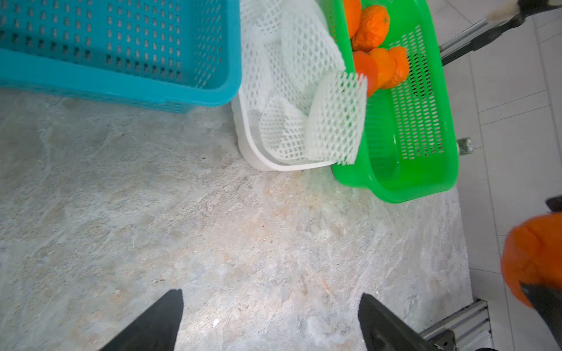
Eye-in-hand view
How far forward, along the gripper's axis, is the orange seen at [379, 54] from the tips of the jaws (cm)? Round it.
35 cm

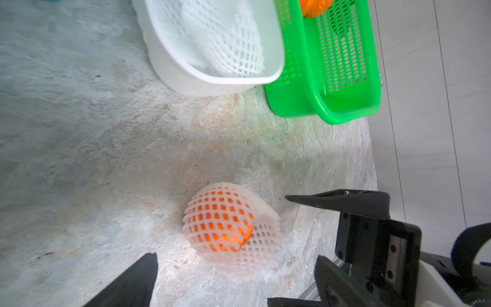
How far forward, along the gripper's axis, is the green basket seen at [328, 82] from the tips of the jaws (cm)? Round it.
36 cm

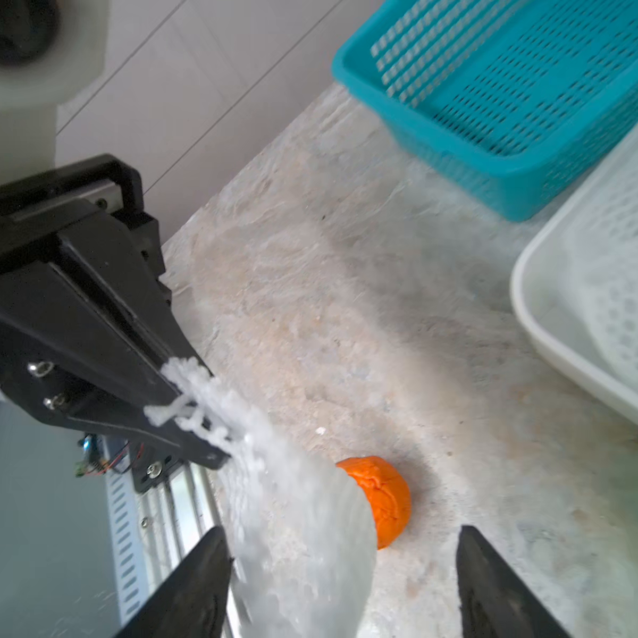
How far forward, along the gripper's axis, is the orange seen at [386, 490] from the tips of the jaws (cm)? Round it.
11 cm

